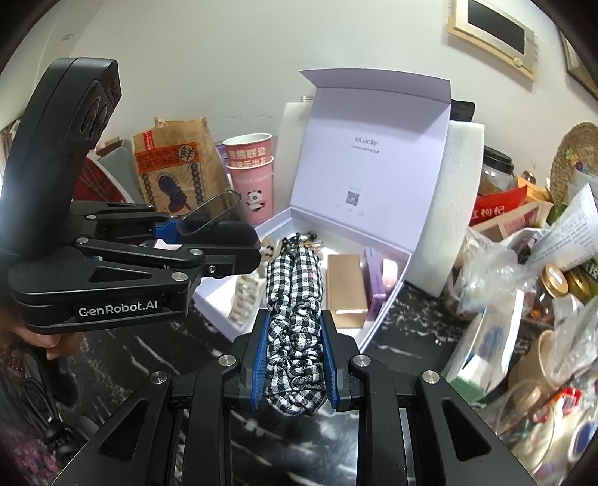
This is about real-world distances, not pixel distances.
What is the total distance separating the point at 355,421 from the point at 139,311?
22.6 centimetres

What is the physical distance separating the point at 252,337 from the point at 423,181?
288 mm

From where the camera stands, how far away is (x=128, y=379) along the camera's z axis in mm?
213

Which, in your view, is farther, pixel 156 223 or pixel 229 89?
pixel 229 89

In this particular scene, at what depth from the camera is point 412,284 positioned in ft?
1.073

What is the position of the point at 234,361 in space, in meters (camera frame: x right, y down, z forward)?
(-0.022, 0.039, 0.075)

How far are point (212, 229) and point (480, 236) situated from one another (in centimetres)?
26.3

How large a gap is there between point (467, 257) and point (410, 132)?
181 mm

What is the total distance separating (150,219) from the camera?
137mm

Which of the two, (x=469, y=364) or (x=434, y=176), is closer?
(x=469, y=364)

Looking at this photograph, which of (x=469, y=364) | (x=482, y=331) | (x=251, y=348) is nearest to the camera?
(x=251, y=348)

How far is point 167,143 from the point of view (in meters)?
0.332

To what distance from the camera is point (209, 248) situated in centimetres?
12.2

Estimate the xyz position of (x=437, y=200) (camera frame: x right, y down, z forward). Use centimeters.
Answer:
(18.9, -7.3, 25.8)

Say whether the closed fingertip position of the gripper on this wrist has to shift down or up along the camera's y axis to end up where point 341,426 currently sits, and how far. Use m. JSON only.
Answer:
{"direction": "down", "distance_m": 0.139}

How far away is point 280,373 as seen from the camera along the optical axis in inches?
3.56

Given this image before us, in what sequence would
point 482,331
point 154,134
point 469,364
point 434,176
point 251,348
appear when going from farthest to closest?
1. point 154,134
2. point 434,176
3. point 482,331
4. point 469,364
5. point 251,348

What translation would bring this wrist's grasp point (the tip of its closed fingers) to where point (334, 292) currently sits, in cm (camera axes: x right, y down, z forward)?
(4.6, 0.9, 14.3)

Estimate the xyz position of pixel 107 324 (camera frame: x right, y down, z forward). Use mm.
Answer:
(-70, 26, 62)

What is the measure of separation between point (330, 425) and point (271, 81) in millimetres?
717

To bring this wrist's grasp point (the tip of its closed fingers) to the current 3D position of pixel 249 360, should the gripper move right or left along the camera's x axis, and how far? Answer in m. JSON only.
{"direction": "left", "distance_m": 0.018}

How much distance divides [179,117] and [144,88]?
0.305 m

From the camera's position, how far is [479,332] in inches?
6.86

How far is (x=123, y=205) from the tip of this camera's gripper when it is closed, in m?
0.152

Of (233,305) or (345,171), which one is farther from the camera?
(345,171)

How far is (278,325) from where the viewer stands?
0.105 m

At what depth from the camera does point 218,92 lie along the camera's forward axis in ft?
1.859
